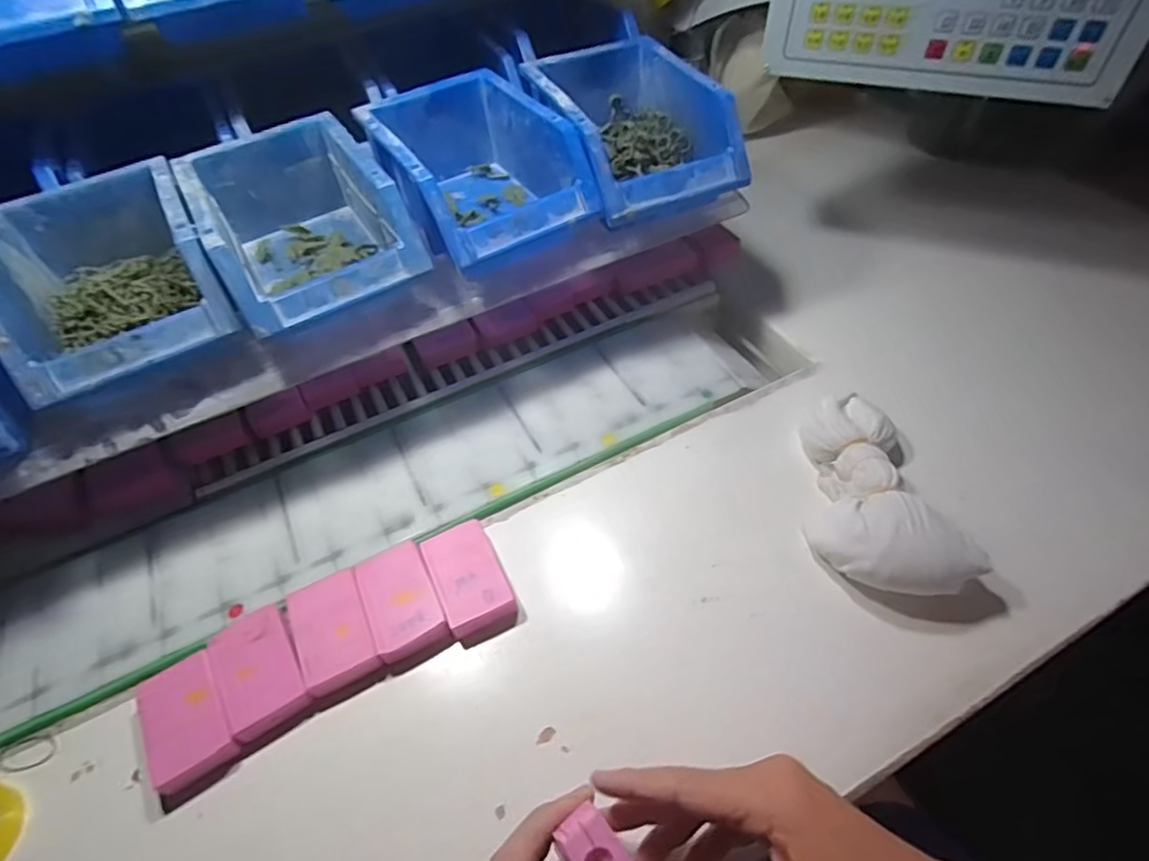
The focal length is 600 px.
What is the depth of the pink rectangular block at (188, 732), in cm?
35.9
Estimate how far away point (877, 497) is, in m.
0.393
